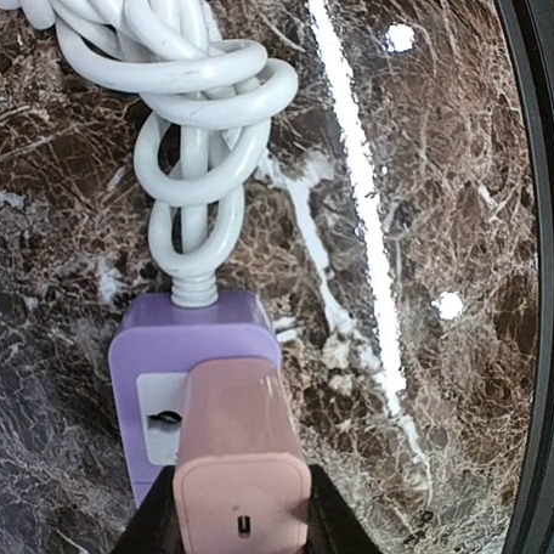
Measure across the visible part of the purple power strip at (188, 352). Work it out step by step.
Actual span ~ 5.7 cm
Endpoints: (119, 421), (250, 293)
Span in the image = sqrt((250 - 119)**2 + (421 - 293)**2) = 183 px
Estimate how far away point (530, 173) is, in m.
0.137
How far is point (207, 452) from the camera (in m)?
0.074
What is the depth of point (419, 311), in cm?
14.7
